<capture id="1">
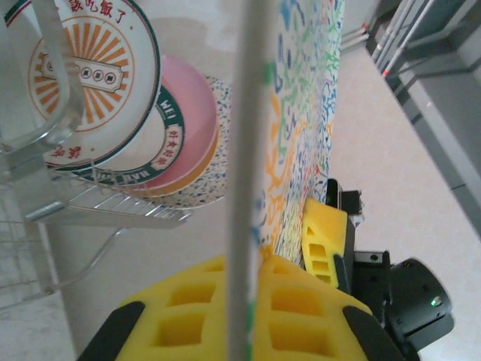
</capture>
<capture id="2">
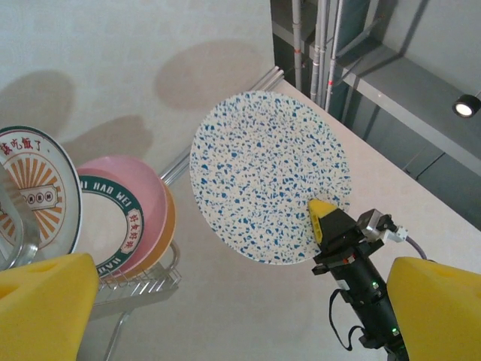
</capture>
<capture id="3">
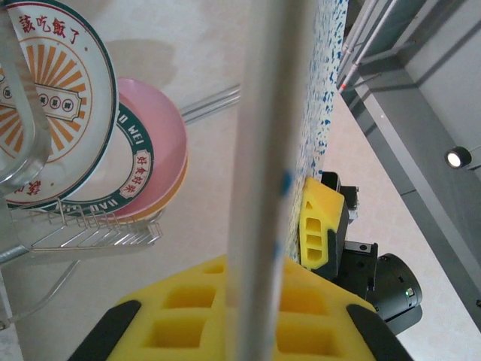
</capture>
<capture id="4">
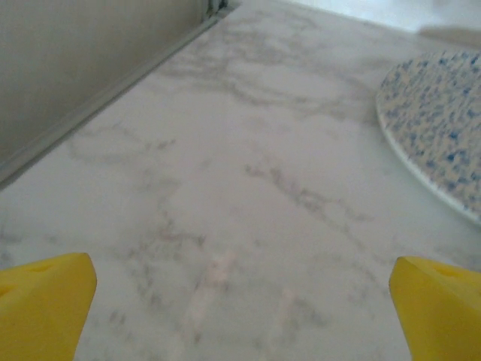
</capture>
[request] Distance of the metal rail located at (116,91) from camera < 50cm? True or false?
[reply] True
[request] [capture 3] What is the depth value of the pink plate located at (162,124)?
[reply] 41.2cm
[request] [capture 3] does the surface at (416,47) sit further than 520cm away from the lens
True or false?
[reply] False
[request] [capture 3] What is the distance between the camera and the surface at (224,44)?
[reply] 59.6cm
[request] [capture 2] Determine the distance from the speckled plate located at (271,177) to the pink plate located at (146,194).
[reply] 20.4cm
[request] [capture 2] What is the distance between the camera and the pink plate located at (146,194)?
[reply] 47.3cm
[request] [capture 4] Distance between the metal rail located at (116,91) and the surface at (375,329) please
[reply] 29.1cm
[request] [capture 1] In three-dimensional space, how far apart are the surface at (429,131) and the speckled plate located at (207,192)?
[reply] 337.9cm
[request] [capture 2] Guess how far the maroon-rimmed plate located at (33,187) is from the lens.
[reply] 33.1cm
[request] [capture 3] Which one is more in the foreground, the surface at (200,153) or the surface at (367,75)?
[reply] The surface at (200,153)
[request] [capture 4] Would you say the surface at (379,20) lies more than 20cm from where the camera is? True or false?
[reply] True
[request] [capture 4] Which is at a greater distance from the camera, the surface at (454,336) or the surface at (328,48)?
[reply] The surface at (328,48)
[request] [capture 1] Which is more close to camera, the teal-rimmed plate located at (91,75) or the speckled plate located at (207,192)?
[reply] The teal-rimmed plate
